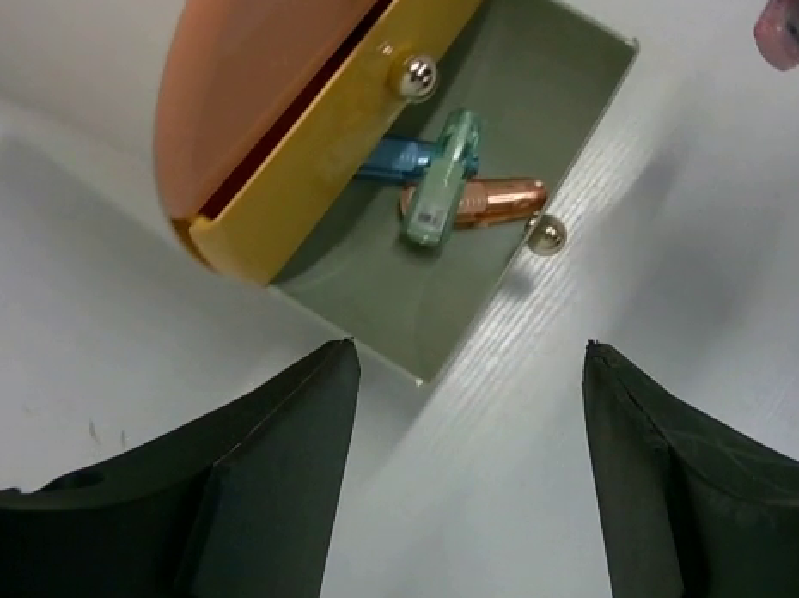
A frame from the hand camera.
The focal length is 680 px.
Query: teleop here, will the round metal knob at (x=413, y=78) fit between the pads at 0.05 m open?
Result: Yes.
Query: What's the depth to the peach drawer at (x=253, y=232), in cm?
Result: Approximately 25.9 cm.
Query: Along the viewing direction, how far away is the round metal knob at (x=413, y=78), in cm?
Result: It's roughly 28.9 cm from the lens.
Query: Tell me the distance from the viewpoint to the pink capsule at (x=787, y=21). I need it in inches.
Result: It's about 11.7 in away.
